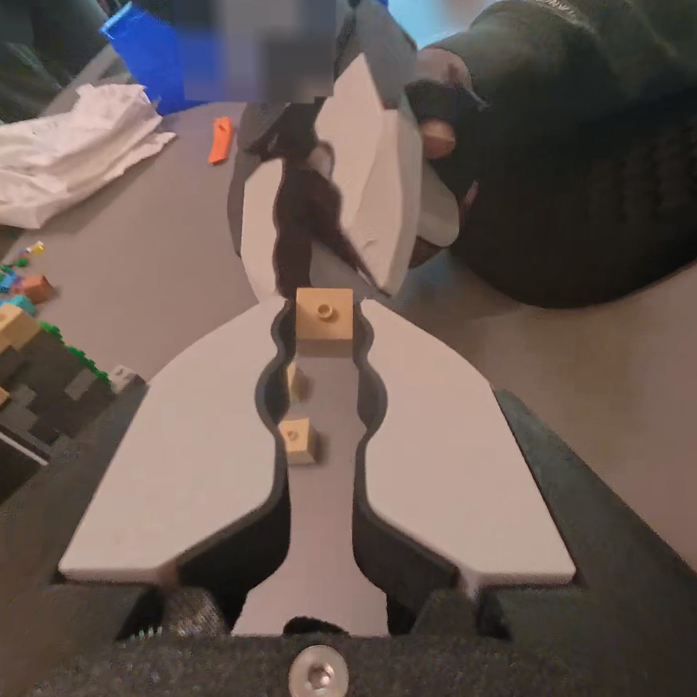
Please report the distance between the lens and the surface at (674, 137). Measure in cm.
27.5 centimetres
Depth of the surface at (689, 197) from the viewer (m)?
0.245 metres
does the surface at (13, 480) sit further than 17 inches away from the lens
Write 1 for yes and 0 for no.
0
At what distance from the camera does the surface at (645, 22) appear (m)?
0.279 metres
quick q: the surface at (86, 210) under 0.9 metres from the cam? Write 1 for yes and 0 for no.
1
